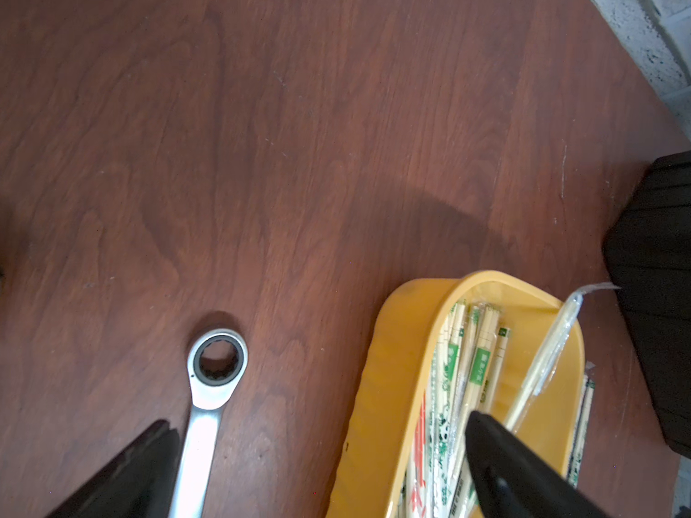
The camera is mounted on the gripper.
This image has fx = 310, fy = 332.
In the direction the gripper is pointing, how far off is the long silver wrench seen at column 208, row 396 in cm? 4.9 cm.
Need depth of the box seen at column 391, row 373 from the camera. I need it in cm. 17.8 cm.
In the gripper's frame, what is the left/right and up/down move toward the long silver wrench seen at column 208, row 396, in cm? 6.3 cm to the left; 5.0 cm down.
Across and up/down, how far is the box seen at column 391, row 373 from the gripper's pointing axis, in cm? 3.7 cm to the right; 5.3 cm down.
